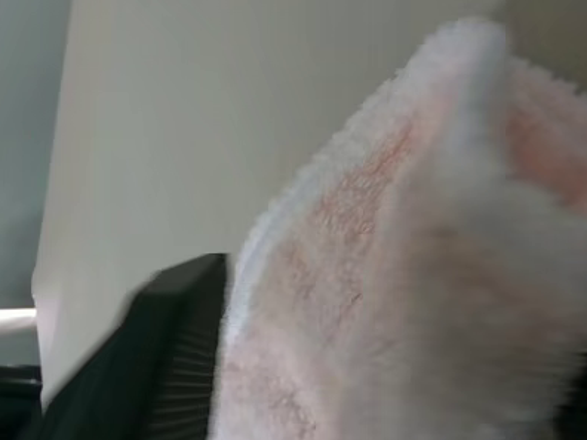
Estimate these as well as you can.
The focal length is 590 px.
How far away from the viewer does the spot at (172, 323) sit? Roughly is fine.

0.07 m.

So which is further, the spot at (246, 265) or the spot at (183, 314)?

The spot at (246, 265).

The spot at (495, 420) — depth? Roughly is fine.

0.08 m.

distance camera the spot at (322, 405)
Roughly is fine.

0.12 m.

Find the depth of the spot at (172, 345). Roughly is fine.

0.07 m.

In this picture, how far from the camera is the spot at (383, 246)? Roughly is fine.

0.09 m.

